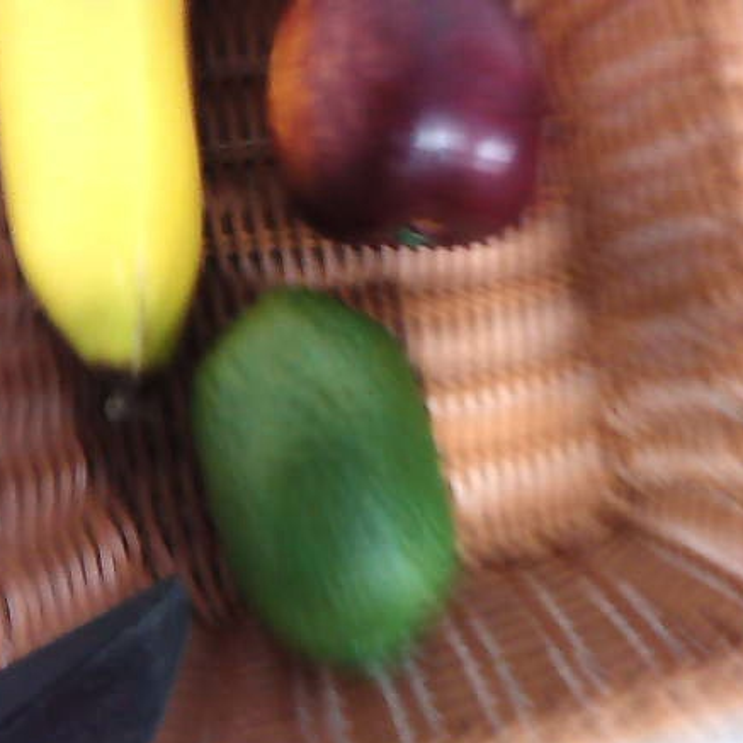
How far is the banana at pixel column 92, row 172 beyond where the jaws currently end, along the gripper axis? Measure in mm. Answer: Approx. 55 mm.
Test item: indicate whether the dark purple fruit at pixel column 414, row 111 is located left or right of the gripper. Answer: My answer: left.
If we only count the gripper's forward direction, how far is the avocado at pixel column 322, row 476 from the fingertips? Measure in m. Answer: Approx. 0.036 m.
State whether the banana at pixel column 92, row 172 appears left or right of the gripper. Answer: Looks like left.
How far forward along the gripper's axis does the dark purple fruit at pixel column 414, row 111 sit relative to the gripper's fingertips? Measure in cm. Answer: The dark purple fruit at pixel column 414, row 111 is 5.7 cm ahead.
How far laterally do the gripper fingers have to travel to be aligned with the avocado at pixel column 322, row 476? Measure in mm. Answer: 32 mm left.
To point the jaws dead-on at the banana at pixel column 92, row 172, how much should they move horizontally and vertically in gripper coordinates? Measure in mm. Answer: To center the banana at pixel column 92, row 172 on the tool axis, the gripper moves 77 mm left and 61 mm up.
